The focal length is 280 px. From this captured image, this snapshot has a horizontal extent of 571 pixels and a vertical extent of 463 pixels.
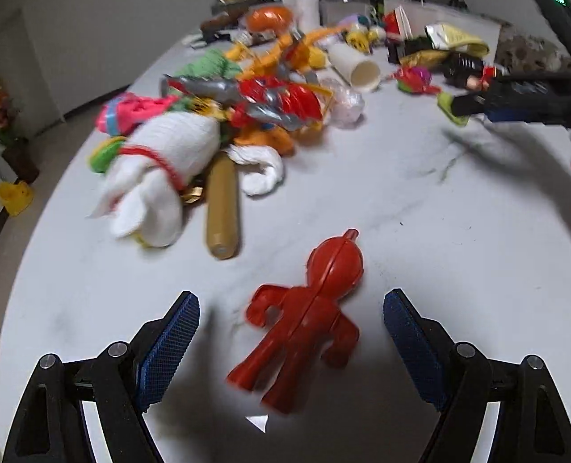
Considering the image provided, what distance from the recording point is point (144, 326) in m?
0.085

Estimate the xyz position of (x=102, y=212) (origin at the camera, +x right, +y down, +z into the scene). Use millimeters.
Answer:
(-109, -10, 136)

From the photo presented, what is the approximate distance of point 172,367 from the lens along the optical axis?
85 millimetres

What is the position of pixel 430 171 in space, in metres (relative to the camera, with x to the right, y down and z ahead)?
(0.107, -0.044, 0.180)

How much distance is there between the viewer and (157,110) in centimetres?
25.1

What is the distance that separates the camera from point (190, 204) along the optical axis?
17.9cm

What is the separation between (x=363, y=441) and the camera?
0.280 feet

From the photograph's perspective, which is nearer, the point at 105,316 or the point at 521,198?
the point at 105,316

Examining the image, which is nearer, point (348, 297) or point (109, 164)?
point (348, 297)

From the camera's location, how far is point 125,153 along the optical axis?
0.141m

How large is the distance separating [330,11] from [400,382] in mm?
693

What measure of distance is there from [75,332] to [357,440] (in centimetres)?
16.5

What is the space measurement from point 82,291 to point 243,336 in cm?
11.6

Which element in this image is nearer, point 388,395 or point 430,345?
point 430,345

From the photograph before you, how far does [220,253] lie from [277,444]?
0.327 feet

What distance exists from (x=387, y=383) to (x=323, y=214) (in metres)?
0.101

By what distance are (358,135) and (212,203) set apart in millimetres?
134

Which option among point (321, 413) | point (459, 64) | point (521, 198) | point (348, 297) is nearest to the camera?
point (321, 413)

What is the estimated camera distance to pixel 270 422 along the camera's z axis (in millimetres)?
95

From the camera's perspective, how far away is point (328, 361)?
0.107 m

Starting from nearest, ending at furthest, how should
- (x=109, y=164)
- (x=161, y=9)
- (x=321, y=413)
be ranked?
(x=321, y=413), (x=109, y=164), (x=161, y=9)

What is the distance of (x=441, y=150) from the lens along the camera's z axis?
19.5 centimetres

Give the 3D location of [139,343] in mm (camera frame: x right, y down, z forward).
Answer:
(-48, 37, 76)
